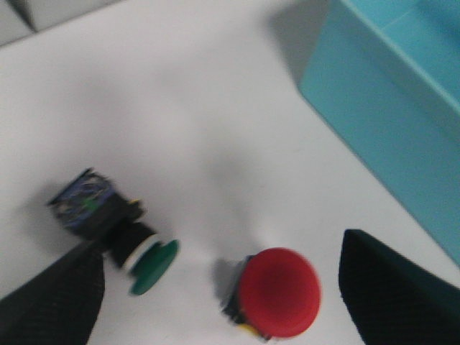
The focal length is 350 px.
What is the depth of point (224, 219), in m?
0.25
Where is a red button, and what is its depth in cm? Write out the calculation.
Pixel: (278, 287)
Edge pixels: (238, 292), (320, 292)
Size in the image = 320 - 238 = 82 px
Real size: about 3.9 cm
Distance = focal length * real size / size in the image = 350 * 3.9 / 82 = 16.6 cm
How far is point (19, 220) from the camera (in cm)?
23.3
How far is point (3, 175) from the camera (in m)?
0.24
